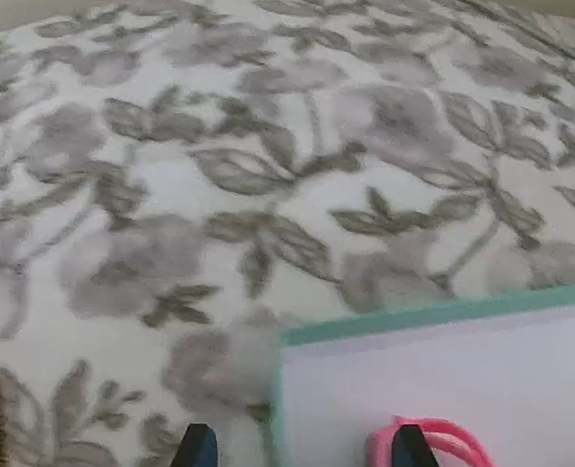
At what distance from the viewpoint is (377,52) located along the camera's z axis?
320 mm

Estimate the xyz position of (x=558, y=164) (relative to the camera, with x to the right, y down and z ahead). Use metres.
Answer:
(0.169, -0.050, 0.259)

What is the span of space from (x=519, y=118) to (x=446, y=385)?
19.5 centimetres

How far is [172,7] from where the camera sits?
372 mm

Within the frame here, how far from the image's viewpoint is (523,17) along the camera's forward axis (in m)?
0.376

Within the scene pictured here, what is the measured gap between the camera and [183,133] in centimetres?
27.0

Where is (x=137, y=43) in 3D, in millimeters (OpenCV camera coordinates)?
(-118, -155, 339)

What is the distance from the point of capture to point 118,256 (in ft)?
0.731

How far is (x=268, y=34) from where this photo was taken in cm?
33.5

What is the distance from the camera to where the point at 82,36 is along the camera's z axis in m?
0.358

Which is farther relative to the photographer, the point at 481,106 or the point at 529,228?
the point at 481,106

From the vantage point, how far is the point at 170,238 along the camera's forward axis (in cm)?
22.7

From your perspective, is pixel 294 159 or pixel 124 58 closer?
pixel 294 159

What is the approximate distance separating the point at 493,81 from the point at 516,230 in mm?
136

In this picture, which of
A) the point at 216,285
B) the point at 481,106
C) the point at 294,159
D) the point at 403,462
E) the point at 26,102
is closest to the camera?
the point at 403,462

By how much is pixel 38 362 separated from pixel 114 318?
1.73 inches

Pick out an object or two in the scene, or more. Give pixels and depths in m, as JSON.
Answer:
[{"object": "bed", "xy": [225, 137], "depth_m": 0.265}]

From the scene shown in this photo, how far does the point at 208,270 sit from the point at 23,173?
0.492ft
